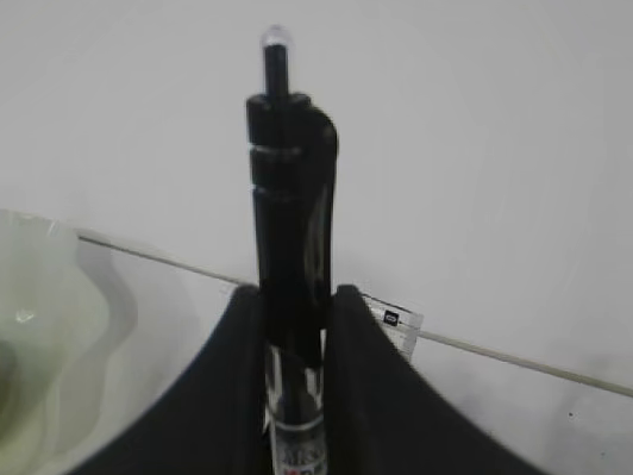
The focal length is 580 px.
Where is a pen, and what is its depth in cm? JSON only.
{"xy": [290, 191], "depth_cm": 10.1}
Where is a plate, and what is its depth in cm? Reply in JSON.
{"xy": [27, 274], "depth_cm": 37.7}
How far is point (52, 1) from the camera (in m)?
0.726
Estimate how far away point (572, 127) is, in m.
0.445
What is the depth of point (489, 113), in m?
0.470
